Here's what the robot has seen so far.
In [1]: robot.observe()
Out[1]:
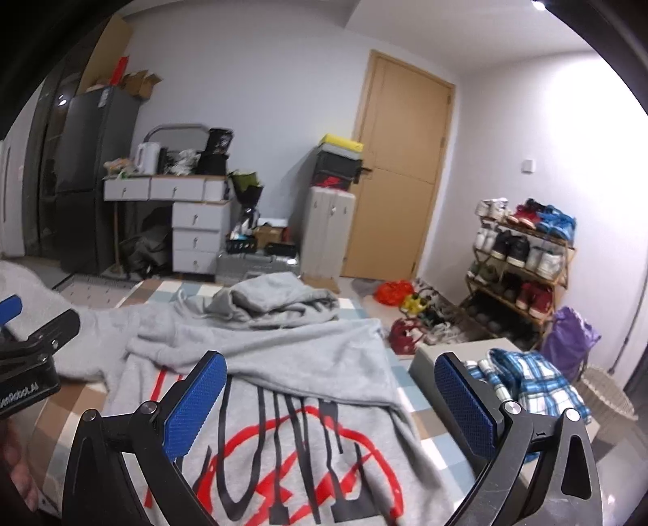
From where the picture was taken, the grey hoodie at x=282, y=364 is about 39 centimeters away.
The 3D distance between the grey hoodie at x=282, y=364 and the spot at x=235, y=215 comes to 141 centimeters.
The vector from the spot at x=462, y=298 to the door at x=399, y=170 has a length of 110 centimeters.
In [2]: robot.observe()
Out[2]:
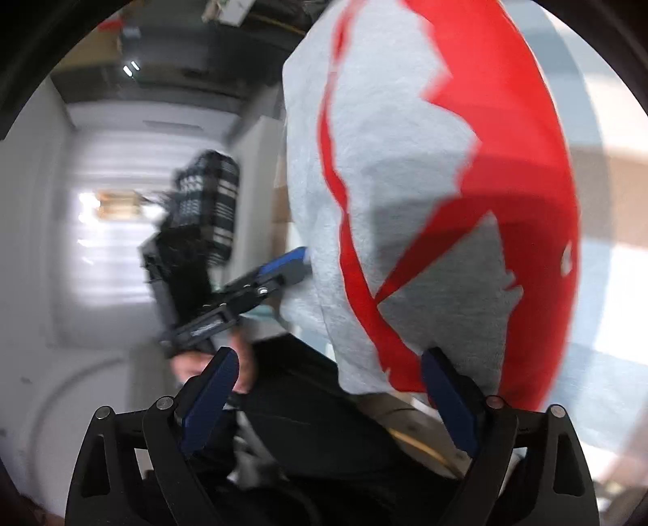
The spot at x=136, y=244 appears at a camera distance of 205 centimeters.
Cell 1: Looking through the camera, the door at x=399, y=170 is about 180 centimeters away.
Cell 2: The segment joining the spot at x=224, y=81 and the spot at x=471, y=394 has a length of 224 centimeters.
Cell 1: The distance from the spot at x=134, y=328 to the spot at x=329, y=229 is 121 centimeters.
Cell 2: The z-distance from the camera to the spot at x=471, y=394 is 8 centimeters.
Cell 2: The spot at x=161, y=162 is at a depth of 208 centimeters.
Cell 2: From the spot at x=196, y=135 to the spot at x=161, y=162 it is 51 centimeters.
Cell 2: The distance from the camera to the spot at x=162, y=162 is 209 centimeters.
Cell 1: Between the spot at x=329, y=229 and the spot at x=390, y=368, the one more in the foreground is the spot at x=390, y=368.
